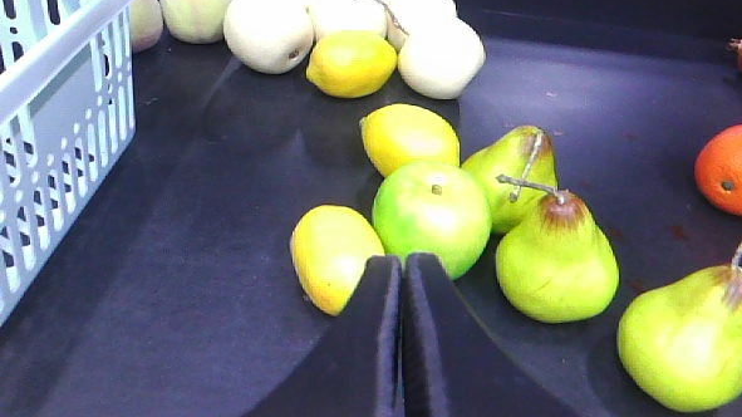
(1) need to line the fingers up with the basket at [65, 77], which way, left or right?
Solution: Left.
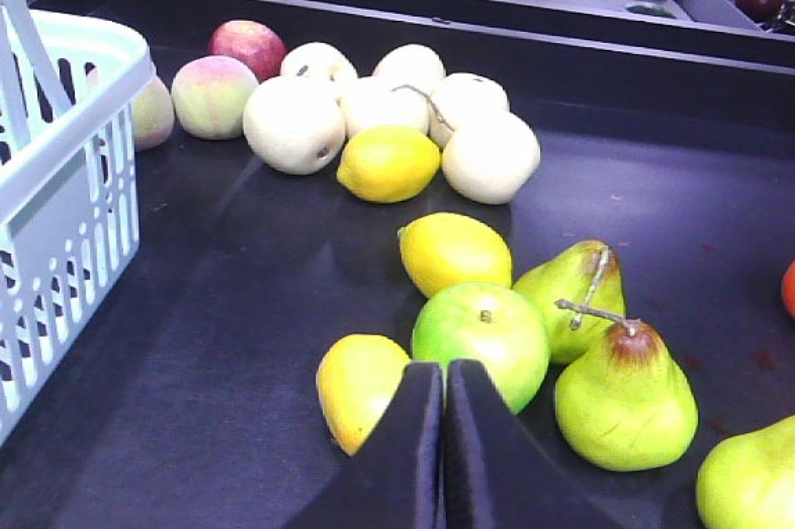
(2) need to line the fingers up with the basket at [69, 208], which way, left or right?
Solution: Left.
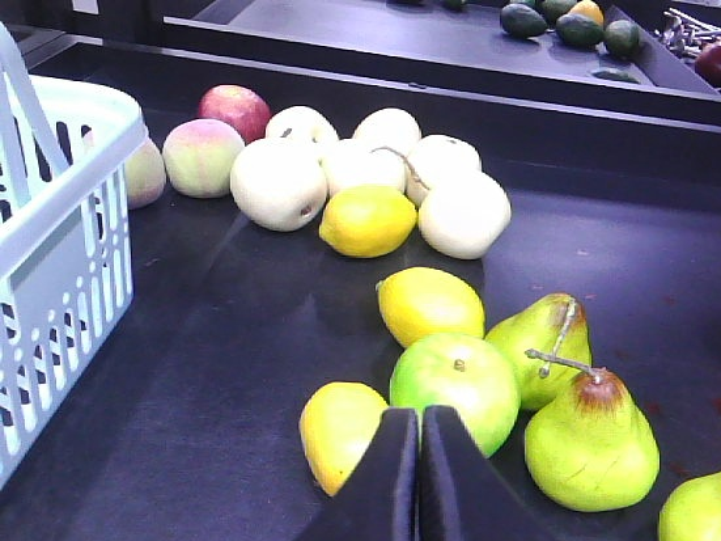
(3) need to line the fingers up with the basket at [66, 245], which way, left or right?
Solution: Left.
